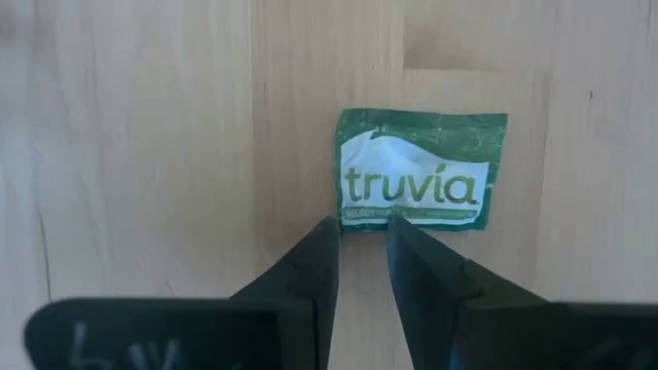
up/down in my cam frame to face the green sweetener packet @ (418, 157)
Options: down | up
up
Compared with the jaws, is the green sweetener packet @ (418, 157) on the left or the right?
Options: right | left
right
